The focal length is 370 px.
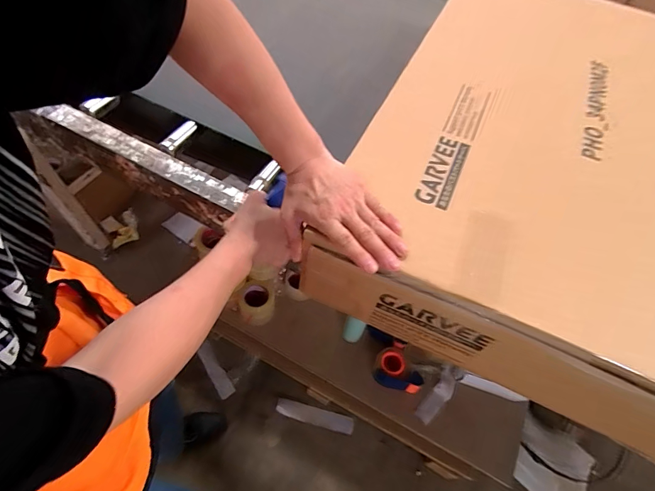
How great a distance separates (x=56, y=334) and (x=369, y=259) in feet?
1.154

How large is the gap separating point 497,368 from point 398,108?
2.393 ft

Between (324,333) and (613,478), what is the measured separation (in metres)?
0.981

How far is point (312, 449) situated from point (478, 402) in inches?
20.44

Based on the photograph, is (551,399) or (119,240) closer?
(551,399)

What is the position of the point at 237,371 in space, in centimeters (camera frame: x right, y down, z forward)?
(-30.1, 42.0, 124.9)

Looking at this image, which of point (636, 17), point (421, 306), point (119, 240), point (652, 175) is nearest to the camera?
point (421, 306)

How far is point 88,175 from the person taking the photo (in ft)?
3.783

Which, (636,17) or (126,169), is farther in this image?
(636,17)

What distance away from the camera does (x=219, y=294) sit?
0.416 m

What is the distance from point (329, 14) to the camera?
1.165 m

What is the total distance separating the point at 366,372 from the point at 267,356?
31.4 cm

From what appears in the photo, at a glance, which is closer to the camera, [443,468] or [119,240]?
[443,468]

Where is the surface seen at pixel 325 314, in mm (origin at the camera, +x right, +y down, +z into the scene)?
(-5, 226, 1230)

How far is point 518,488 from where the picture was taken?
1137 millimetres

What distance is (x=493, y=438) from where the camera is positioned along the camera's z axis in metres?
1.046

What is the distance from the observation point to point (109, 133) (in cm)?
70.2

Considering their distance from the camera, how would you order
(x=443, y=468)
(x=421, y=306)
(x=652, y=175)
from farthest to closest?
(x=443, y=468) > (x=652, y=175) > (x=421, y=306)

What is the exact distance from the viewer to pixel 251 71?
0.358 m

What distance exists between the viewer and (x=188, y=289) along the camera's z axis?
1.306 ft

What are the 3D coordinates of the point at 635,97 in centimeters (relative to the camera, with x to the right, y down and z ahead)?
(53.6, -25.9, 65.2)

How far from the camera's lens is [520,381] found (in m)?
0.474

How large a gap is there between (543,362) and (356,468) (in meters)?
0.904
